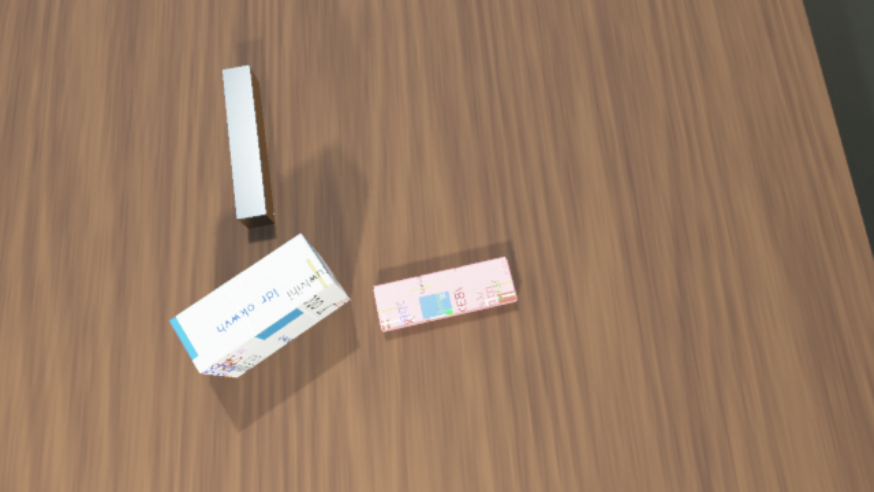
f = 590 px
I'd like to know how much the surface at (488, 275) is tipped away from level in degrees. 0
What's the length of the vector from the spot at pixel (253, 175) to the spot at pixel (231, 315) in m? 0.100
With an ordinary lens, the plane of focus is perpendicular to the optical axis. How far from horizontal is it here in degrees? 15
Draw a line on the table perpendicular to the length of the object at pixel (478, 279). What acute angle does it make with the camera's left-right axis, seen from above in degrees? 82
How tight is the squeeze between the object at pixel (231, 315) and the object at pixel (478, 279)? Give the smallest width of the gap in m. 0.016
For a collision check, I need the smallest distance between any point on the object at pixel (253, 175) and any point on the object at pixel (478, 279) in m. 0.079
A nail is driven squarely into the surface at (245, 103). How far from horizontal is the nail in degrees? 89
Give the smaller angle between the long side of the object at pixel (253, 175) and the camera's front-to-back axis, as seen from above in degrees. 6
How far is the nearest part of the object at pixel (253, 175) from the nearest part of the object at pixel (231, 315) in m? 0.037
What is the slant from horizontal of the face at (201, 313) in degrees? 0
